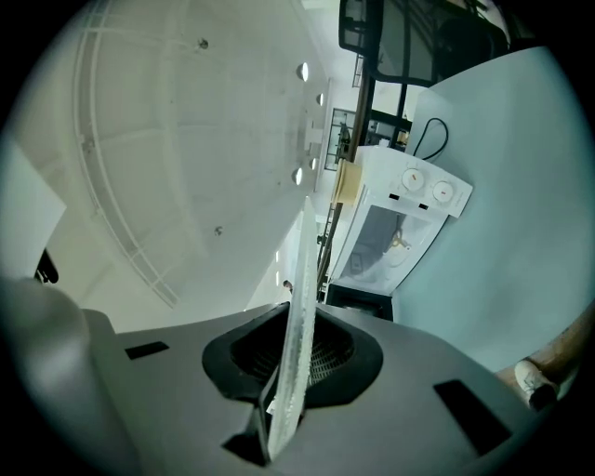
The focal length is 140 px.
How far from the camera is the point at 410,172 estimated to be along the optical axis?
203 mm

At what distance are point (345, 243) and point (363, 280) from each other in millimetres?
219

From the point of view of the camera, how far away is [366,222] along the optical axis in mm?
593

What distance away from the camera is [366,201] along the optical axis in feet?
0.943

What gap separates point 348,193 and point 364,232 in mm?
367

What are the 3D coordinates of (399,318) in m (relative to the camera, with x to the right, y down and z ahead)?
(0.324, 0.264, 0.354)

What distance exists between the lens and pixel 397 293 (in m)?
0.418

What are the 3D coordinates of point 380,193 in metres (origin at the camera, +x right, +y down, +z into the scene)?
(0.176, -0.090, 0.268)

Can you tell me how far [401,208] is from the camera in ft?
0.903

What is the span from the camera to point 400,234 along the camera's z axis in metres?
0.432

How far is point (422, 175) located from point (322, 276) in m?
1.278

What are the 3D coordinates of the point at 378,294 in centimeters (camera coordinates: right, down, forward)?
(28.5, 20.6, 43.4)

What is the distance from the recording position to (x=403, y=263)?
38.3cm

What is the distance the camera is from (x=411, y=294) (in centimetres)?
34.2

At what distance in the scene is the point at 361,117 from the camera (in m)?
0.555

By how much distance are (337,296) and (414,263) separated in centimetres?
25.8
